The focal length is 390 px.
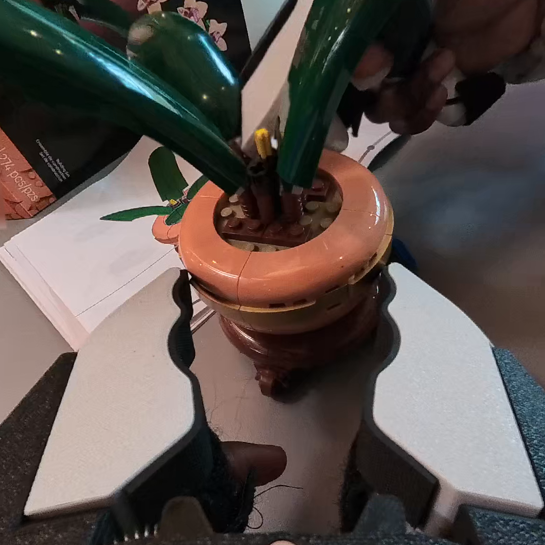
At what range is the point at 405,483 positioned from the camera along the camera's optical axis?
6.5 centimetres

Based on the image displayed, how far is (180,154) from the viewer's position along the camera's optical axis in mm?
110

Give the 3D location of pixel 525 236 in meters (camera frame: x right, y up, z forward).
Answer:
(0.132, 0.018, 0.203)

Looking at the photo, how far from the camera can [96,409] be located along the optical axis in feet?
0.248

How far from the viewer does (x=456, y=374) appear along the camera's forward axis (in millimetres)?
81

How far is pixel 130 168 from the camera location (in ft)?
1.063

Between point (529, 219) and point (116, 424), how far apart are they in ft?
0.735

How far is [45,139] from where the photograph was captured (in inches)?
11.69

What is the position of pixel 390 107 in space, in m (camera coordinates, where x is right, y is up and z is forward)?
(0.057, 0.078, 0.192)

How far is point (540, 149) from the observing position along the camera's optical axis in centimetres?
24.4

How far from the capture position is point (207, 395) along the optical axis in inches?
7.12

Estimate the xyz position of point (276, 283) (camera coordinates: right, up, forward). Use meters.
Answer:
(0.001, -0.004, 0.120)

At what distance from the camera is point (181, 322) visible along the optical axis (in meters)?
0.100
